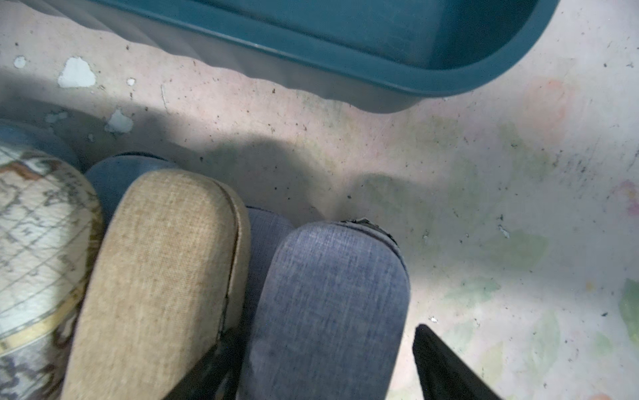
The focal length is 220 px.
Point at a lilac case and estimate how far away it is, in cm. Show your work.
Pixel: (331, 277)
Opposite edges: (258, 302), (402, 332)
Span in the image = √((402 − 258)² + (332 − 302)²) = 147 px
Actual span ≈ 5.3 cm
Depth = focal length × actual span ÷ span in the image = 220 × 5.3 ÷ 147 = 7.9 cm
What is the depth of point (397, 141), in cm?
15.4
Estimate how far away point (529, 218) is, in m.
0.163
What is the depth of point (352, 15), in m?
0.145
